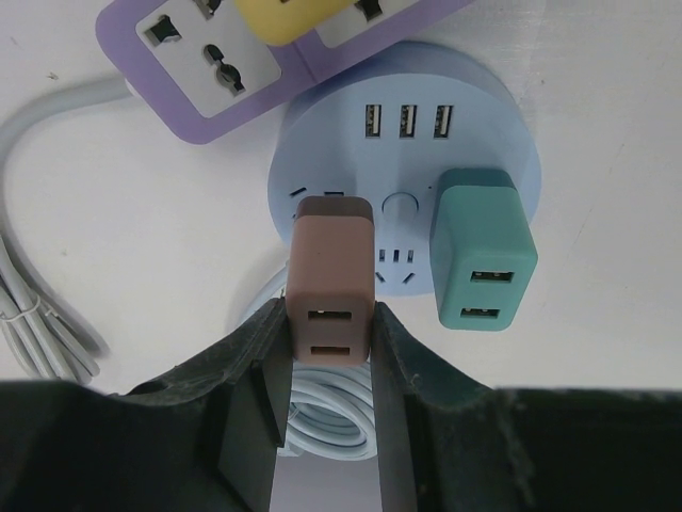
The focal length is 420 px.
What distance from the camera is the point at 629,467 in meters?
0.030

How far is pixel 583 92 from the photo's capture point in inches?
6.31

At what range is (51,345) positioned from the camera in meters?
0.265

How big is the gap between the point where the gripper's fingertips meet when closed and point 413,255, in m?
0.056

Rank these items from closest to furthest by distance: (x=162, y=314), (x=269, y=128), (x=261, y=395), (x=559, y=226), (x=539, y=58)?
(x=261, y=395) → (x=539, y=58) → (x=269, y=128) → (x=559, y=226) → (x=162, y=314)

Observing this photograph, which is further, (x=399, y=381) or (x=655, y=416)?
(x=399, y=381)

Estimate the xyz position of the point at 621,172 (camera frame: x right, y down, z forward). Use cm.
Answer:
(12.3, -3.9, 18.4)

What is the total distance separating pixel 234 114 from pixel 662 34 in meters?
0.152

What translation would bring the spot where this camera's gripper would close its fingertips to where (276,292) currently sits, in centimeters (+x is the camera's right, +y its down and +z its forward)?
(-3.5, 0.3, 9.1)

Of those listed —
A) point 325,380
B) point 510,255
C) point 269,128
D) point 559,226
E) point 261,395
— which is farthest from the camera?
point 325,380

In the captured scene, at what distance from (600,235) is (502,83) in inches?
4.03

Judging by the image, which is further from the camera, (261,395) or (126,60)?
(126,60)

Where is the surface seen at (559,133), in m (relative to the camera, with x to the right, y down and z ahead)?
(0.089, -0.053, 0.172)

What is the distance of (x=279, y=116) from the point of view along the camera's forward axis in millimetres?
174

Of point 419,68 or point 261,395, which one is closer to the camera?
point 261,395

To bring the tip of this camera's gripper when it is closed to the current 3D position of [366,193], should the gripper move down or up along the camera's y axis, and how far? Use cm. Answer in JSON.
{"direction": "up", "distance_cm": 4.3}

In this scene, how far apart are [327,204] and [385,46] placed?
0.052 m

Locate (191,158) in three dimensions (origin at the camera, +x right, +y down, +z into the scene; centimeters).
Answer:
(-7.1, -4.7, 19.1)

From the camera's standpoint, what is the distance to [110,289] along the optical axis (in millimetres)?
261

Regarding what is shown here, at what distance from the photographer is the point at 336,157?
0.156 m

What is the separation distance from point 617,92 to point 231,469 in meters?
0.185

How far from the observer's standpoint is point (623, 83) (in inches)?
6.18

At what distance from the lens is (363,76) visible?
13.7 cm

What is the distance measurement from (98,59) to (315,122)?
93 millimetres

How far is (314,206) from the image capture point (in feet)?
0.459

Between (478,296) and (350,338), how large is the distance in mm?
55

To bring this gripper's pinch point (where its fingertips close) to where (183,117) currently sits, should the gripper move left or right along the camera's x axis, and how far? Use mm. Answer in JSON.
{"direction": "left", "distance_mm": 52}
